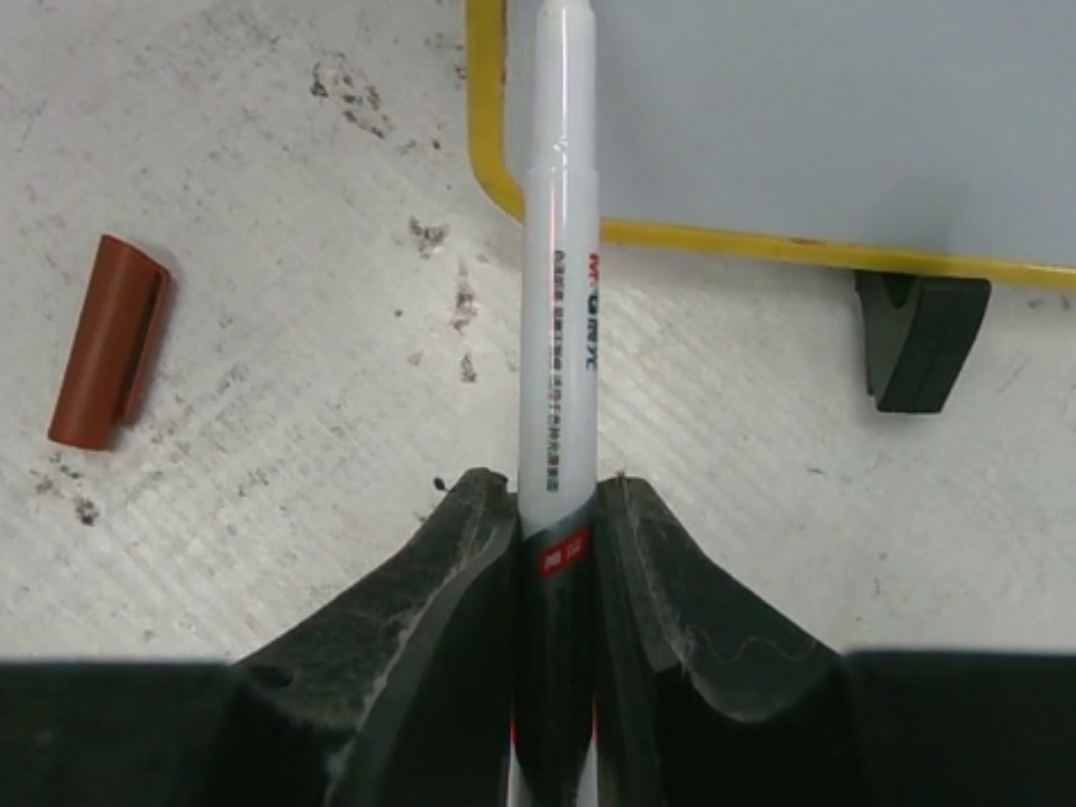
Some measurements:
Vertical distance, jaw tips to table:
5.2 centimetres
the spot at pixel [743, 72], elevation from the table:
5.8 centimetres
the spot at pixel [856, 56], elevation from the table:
6.2 centimetres
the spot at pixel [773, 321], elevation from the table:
0.0 centimetres
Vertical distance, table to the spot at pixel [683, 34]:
6.3 centimetres
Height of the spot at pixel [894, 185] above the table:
3.8 centimetres
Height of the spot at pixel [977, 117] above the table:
5.3 centimetres
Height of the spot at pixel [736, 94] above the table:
5.4 centimetres
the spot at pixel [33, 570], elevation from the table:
0.0 centimetres
